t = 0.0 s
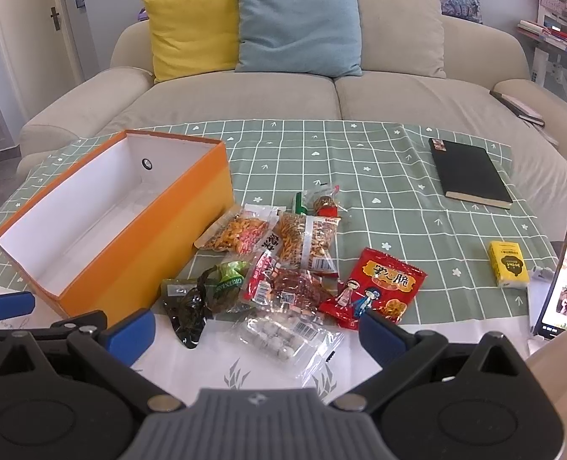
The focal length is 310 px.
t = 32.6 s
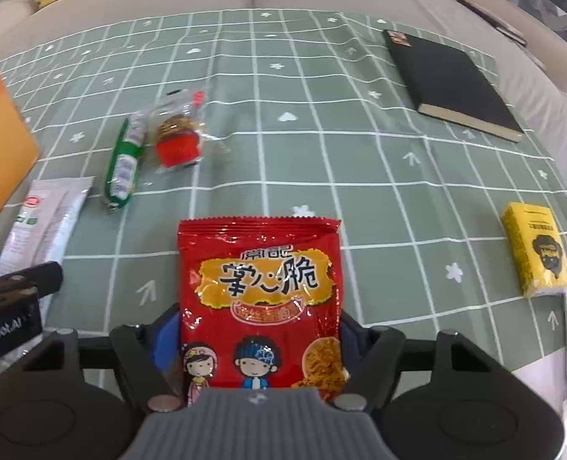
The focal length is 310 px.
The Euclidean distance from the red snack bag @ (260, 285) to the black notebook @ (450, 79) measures 350 mm.
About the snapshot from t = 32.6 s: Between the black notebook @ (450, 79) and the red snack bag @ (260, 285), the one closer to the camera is the red snack bag.
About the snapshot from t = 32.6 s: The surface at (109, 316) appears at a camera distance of 155 mm.
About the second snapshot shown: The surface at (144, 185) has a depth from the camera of 207 mm.
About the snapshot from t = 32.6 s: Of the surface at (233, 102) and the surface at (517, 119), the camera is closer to the surface at (233, 102).
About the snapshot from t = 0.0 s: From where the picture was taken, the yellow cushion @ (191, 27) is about 1008 mm away.
